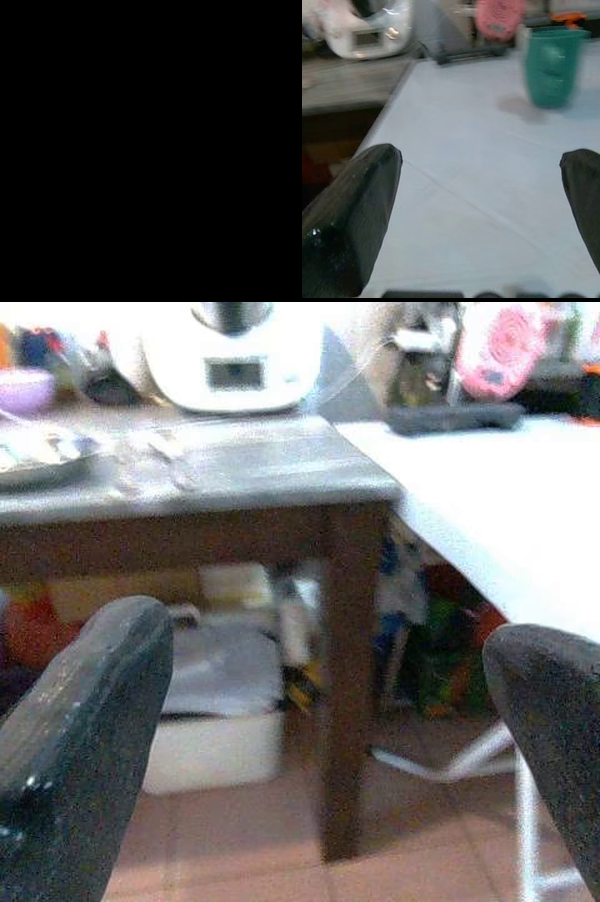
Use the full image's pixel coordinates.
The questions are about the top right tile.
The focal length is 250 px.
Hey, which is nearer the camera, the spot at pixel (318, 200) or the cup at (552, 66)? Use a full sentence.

Between the spot at pixel (318, 200) and the cup at (552, 66), the lens is nearest to the spot at pixel (318, 200).

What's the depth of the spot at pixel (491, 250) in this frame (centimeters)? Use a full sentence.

The distance between the lens and the spot at pixel (491, 250) is 16.2cm.

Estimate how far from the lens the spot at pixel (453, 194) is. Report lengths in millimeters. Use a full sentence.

The z-distance from the camera to the spot at pixel (453, 194) is 215mm.

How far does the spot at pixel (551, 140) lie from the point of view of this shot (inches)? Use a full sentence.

The estimated depth of the spot at pixel (551, 140) from the camera is 10.6in.

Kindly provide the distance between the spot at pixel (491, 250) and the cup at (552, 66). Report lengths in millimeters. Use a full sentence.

From the spot at pixel (491, 250) to the cup at (552, 66) it is 236mm.

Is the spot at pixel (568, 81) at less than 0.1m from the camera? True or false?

False.

